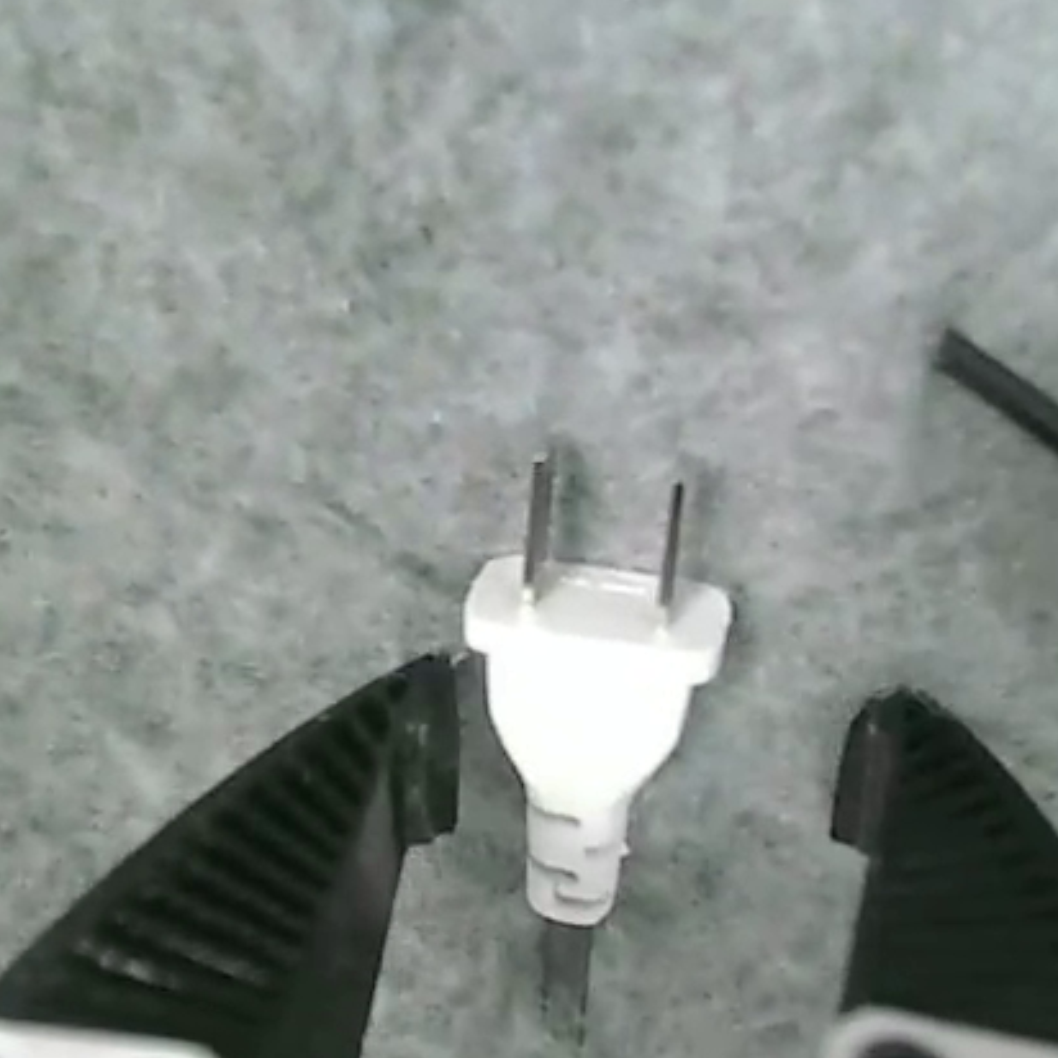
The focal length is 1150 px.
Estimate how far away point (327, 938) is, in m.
0.094
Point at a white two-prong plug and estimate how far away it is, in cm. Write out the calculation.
Pixel: (597, 645)
Endpoints: (462, 635), (679, 733)
Size in the image = √((679 − 462)² + (733 − 635)²) = 238 px
Real size ≈ 2.5 cm
Distance from the camera = focal length × real size / size in the image = 1150 × 2.5 / 238 = 12.1 cm
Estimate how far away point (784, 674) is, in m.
0.125
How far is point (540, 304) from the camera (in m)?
0.113
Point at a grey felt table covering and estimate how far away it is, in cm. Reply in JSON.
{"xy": [68, 247], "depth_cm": 12.0}
